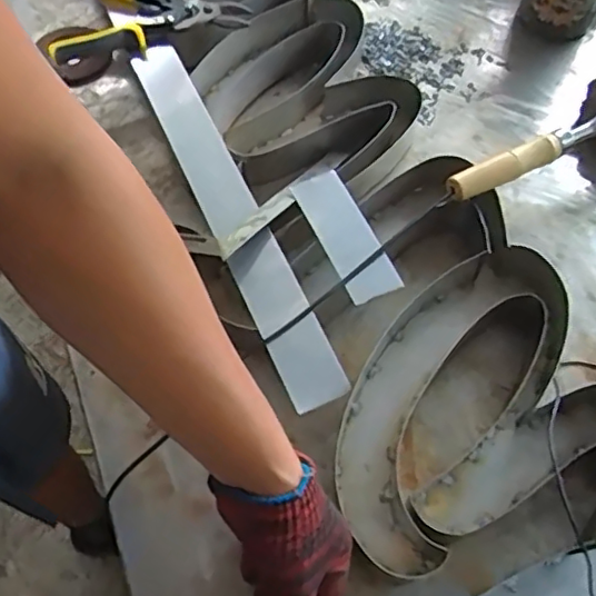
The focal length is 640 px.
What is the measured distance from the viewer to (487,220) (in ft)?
2.14

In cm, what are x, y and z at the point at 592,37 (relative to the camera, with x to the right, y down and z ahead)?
(41.3, -36.6, 88.7)

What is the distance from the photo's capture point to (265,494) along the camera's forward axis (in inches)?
15.89

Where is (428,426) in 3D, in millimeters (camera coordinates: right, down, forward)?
(120, 117, 585)

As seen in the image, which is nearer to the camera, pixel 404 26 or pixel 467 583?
pixel 467 583

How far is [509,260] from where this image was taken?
0.64 metres

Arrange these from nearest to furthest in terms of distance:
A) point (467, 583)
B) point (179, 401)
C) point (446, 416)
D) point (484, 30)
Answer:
point (179, 401), point (467, 583), point (446, 416), point (484, 30)

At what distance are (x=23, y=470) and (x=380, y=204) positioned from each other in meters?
0.49

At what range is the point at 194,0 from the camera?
2.505ft

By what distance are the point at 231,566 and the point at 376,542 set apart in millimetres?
119

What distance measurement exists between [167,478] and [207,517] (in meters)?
0.05

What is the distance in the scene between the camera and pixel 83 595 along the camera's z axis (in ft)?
3.97

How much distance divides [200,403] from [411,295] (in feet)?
1.08

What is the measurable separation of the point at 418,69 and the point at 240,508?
24.26 inches

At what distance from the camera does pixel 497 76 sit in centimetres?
81.1

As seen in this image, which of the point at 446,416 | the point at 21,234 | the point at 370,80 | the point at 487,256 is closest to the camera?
the point at 21,234

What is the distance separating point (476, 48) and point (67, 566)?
1149 millimetres

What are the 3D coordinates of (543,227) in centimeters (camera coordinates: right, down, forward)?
(27.4, -7.9, 70.9)

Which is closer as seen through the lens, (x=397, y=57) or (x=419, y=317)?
(x=419, y=317)

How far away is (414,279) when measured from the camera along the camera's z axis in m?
0.66

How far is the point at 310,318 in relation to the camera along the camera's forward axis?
22.64 inches

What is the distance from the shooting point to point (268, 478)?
400mm

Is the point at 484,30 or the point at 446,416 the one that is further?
the point at 484,30
